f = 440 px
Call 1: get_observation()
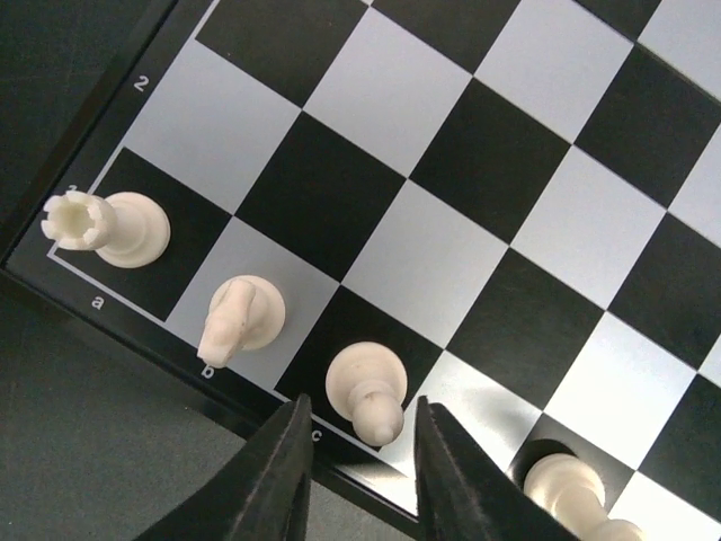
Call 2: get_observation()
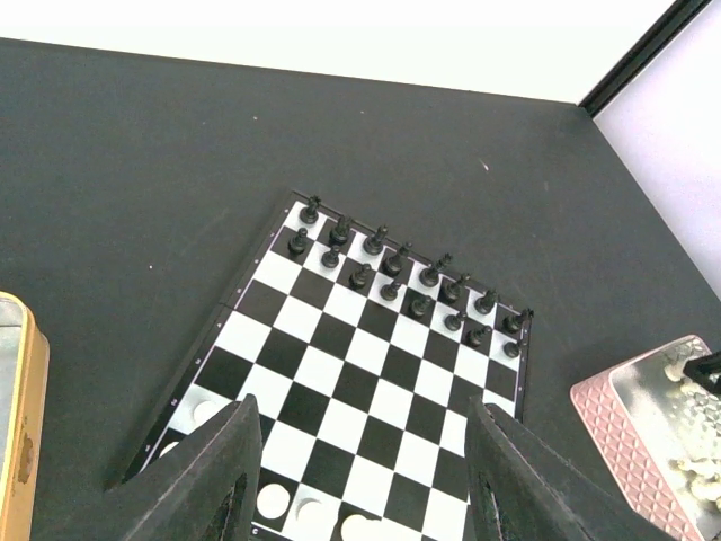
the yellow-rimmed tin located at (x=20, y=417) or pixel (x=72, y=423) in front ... The yellow-rimmed tin located at (x=20, y=417)
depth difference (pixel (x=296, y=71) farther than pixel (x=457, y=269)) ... 2.9 in
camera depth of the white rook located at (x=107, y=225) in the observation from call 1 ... 3.3 in
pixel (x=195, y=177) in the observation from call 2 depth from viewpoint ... 16.0 in
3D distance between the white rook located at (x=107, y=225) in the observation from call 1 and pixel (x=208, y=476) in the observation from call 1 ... 3.1 in
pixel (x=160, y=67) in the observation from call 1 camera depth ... 4.3 in
